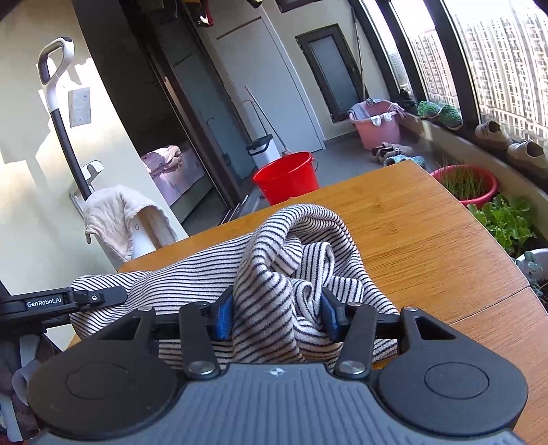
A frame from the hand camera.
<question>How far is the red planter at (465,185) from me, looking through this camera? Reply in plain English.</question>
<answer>The depth of the red planter at (465,185) is 83.4 centimetres.</answer>
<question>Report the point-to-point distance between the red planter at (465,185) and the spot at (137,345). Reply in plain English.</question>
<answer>Measured point to point, the red planter at (465,185) and the spot at (137,345) are 115.1 centimetres apart.</answer>
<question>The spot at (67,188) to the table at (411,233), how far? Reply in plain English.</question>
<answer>The Euclidean distance from the spot at (67,188) to the table at (411,233) measures 87.0 centimetres.</answer>
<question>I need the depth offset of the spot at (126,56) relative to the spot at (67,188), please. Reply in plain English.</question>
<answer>The range offset of the spot at (126,56) beyond the spot at (67,188) is 64.2 centimetres.</answer>
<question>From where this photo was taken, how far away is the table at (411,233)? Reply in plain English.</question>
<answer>From the lens, the table at (411,233) is about 21.0 centimetres away.</answer>
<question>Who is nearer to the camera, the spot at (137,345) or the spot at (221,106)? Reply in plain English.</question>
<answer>Comparing the spot at (137,345) with the spot at (221,106), the nearer to the camera is the spot at (137,345).</answer>
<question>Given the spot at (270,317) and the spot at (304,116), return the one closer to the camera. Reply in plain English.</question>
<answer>When the spot at (270,317) and the spot at (304,116) are compared by distance to the camera, the closer is the spot at (270,317).</answer>
